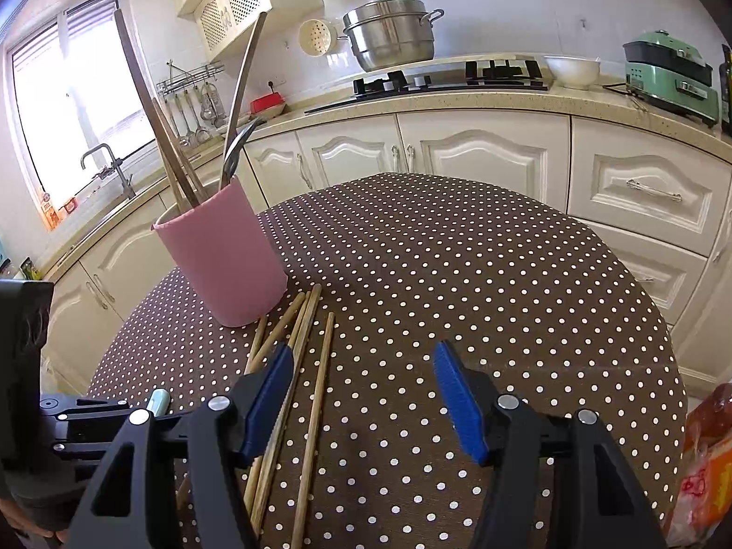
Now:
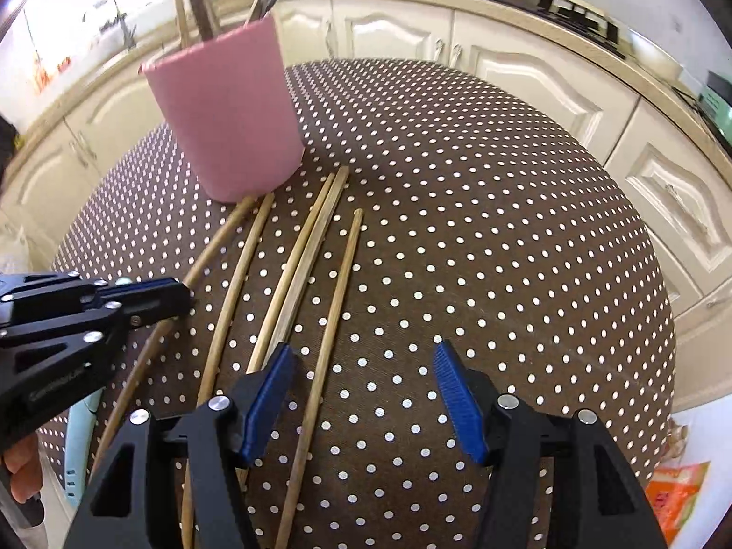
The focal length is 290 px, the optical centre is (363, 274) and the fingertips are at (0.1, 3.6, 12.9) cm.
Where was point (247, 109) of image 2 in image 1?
[233, 252]
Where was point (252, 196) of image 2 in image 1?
[253, 320]
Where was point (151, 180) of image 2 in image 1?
[171, 315]
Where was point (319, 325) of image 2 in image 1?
[310, 400]
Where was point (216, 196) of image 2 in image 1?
[226, 323]
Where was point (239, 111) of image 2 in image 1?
[228, 254]
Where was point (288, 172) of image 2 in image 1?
[277, 297]
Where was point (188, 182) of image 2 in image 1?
[203, 314]
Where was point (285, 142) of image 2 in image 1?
[267, 272]
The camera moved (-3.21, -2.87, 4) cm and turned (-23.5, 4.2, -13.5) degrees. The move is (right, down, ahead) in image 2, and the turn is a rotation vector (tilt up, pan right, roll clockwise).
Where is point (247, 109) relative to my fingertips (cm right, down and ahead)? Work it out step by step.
In image 1: (233, 252)
Lens distortion: too large to triangulate
Estimated depth: about 11.4 cm
Right of the camera: about -5.5 cm
Down from the camera: about -7.9 cm
From the fingertips = (right, down, depth) - fingertips = (-5.5, -7.9, 11.4) - (0.1, 3.6, 12.9) = (-5.6, -11.5, -1.5) cm
Between the fingers? no
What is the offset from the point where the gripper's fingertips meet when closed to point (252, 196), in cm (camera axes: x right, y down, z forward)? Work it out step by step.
In image 1: (253, 320)
Lens distortion: too large to triangulate
Estimated depth: about 16.5 cm
Right of the camera: about -6.8 cm
Down from the camera: about -4.8 cm
From the fingertips = (right, down, depth) - fingertips = (-6.8, -4.8, 16.5) - (0.1, 3.6, 12.9) = (-6.9, -8.4, 3.6) cm
Between the fingers? no
